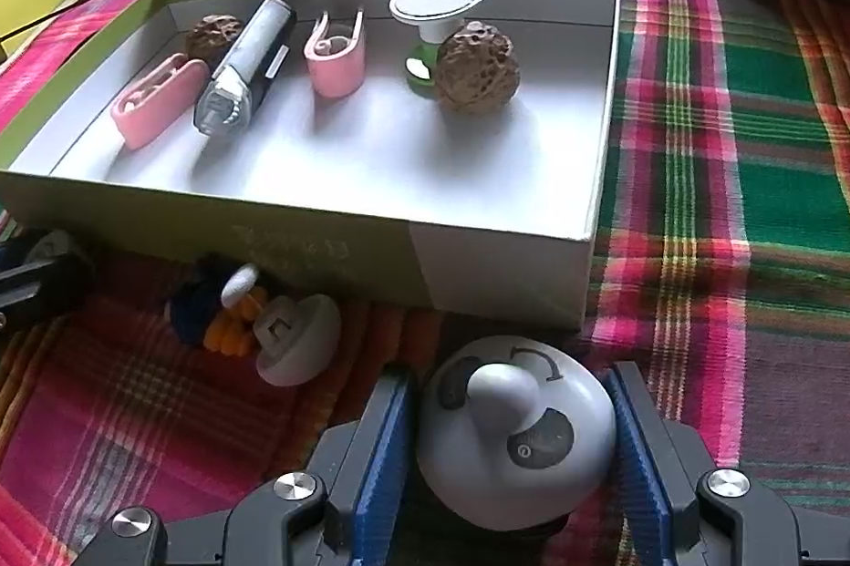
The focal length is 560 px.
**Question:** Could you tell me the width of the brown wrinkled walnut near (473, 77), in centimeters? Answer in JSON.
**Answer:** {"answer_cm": 2.8}

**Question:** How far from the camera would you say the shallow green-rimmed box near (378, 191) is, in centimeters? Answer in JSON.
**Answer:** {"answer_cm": 17.2}

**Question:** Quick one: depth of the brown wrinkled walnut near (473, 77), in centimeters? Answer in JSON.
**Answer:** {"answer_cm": 17.3}

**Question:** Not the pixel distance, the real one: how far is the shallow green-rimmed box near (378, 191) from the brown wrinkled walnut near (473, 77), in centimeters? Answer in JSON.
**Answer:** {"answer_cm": 4.7}

